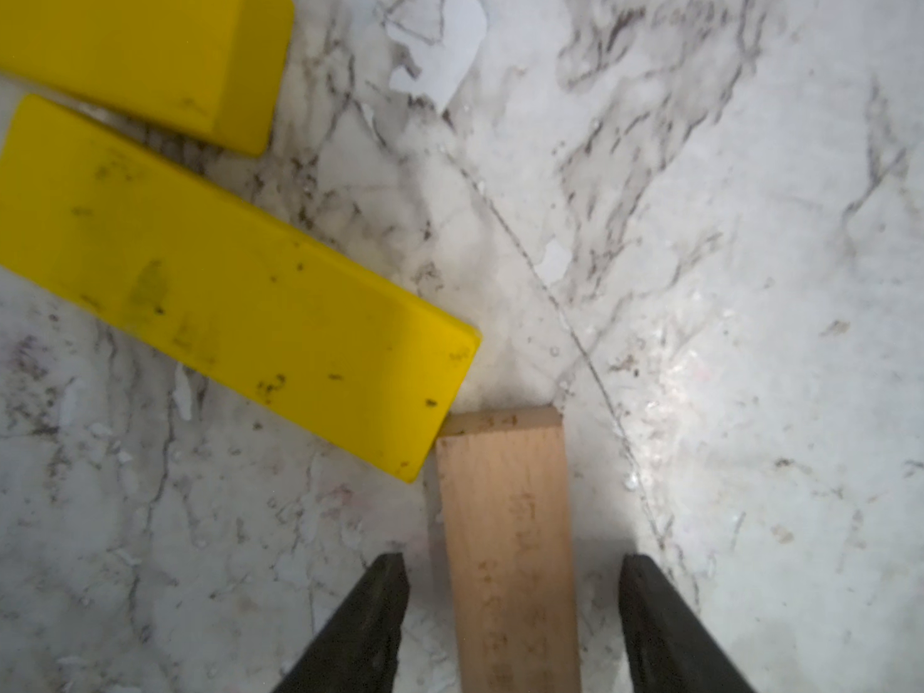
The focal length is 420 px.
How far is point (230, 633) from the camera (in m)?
0.099
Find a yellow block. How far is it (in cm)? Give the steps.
Location: (99, 220)
Opposite edges: (180, 361), (260, 211)
Span in the image = √((260 − 180)² + (361 − 211)²) = 170 px
Physical span ≈ 3.1 cm
Distance = focal length × physical span / span in the image = 420 × 3.1 / 170 = 7.7 cm
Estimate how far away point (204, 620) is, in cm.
9.8
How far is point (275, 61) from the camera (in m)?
0.082
